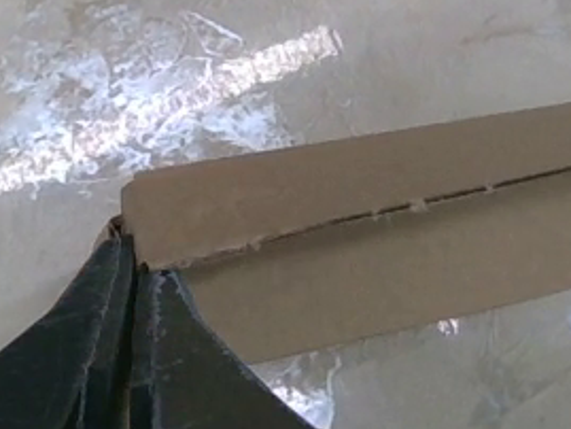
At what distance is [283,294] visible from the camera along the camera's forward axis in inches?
6.11

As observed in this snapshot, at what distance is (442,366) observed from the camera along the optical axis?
313 mm

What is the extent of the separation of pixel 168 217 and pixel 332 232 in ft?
0.10

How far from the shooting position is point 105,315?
0.11m

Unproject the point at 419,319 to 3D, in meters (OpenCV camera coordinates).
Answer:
(0.026, 0.020, 0.169)

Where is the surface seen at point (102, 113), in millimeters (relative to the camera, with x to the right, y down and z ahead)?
(-63, -35, 279)

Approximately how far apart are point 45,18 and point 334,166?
0.16 metres

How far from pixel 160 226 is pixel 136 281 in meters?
0.02

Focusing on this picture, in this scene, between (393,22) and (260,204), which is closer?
(260,204)

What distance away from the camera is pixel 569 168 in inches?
6.94

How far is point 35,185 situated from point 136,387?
0.649 ft

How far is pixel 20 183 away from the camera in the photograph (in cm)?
26.9

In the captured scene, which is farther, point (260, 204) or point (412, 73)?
point (412, 73)

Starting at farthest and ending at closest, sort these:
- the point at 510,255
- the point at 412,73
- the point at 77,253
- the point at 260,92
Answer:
the point at 412,73 > the point at 260,92 > the point at 77,253 > the point at 510,255

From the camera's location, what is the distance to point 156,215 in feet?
0.47

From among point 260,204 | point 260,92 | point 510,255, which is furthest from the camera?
point 260,92

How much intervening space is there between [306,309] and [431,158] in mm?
39

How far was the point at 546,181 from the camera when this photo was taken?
17.5 cm

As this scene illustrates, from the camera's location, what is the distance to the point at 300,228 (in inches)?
5.93

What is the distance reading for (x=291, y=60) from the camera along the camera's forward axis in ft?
0.99

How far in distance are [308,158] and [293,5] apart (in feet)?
0.53

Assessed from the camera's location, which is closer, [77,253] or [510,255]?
[510,255]

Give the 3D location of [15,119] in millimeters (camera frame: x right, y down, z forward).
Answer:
(-91, -32, 270)
